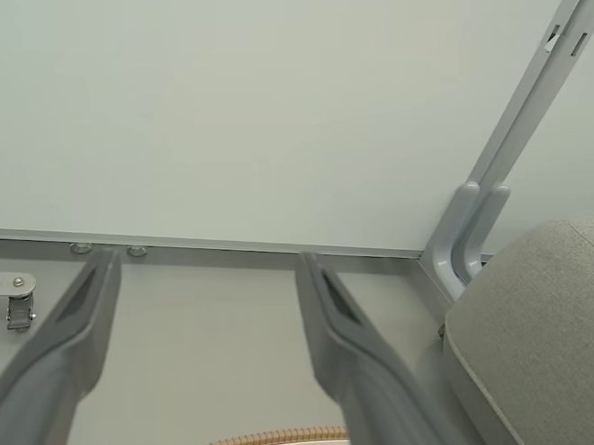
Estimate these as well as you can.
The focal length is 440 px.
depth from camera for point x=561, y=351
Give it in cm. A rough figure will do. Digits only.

53

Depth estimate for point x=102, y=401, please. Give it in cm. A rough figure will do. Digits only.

54

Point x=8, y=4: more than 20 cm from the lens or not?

yes

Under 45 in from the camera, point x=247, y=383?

yes

